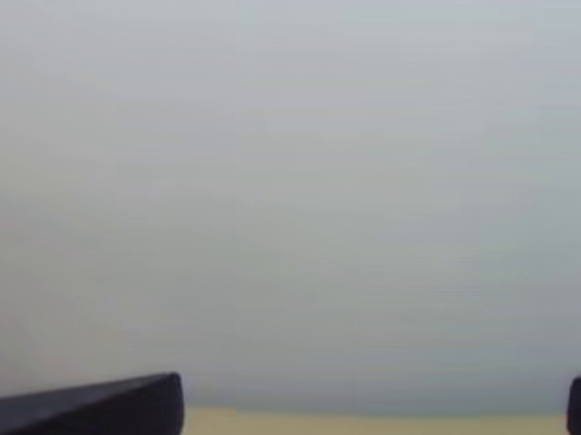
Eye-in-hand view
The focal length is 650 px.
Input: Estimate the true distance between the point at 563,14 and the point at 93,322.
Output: 53.8 centimeters.
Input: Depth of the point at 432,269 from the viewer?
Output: 59.6 centimeters.
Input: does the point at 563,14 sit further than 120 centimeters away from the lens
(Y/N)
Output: N.
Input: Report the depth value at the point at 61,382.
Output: 60.7 centimeters.
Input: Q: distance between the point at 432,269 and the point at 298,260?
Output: 12.5 centimeters.
